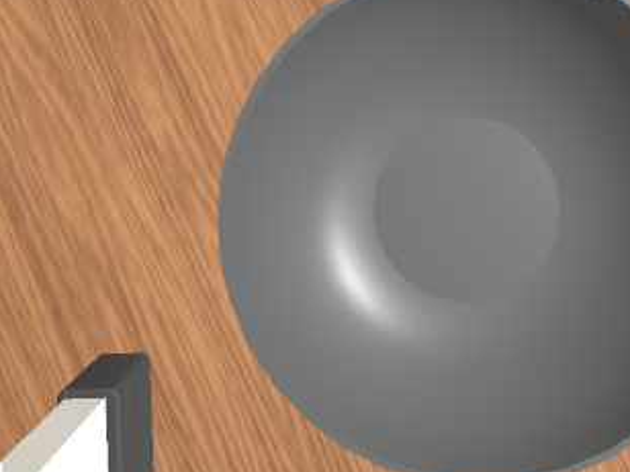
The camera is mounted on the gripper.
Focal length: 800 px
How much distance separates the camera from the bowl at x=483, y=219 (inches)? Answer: 13.4
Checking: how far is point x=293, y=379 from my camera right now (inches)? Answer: 12.1
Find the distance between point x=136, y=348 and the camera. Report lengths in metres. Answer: 0.360
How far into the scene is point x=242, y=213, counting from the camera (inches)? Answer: 12.1
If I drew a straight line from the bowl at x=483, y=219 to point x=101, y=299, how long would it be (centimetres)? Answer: 16.9
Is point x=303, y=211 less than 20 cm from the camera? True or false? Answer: false
